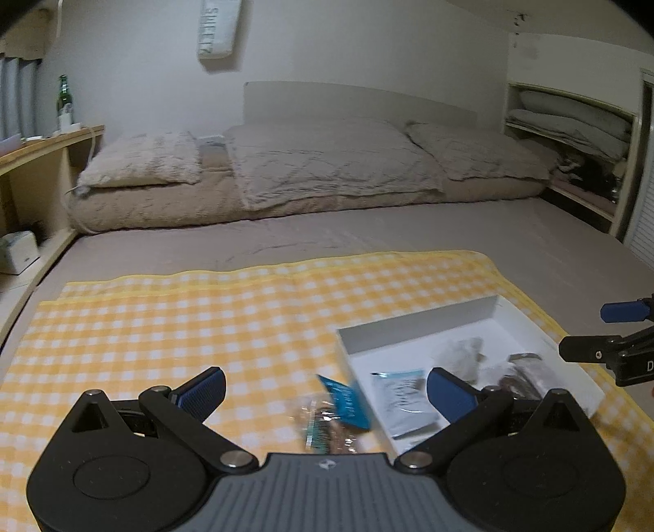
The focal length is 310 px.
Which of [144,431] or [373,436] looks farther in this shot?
[373,436]

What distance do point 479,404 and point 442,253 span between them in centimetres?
65.8

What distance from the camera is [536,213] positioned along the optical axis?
3.335 ft

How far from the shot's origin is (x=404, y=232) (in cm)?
77.9

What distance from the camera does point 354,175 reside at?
88.7 cm

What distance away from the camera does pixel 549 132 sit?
1.016 m

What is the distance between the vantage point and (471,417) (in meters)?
0.075

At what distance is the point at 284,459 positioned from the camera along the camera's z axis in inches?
2.40

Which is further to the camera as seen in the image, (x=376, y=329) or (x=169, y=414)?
(x=376, y=329)

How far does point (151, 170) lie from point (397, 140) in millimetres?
844

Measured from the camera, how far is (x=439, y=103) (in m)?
1.162

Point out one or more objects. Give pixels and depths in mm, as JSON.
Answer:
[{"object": "yellow checked cloth", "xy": [164, 327], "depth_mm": 432}, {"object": "shallow white tray", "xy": [417, 322], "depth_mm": 434}, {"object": "white fluffy wad", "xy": [460, 353], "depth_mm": 371}, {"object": "blue header", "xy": [341, 402], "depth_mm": 310}]

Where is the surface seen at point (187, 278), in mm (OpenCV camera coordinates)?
(-266, -38, 541)

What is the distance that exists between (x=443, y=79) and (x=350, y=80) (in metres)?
0.489

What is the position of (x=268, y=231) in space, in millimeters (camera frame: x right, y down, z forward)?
(-145, -168, 750)

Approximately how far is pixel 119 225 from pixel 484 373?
907 millimetres

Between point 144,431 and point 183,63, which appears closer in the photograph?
point 144,431

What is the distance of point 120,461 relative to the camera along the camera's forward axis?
0.050 m
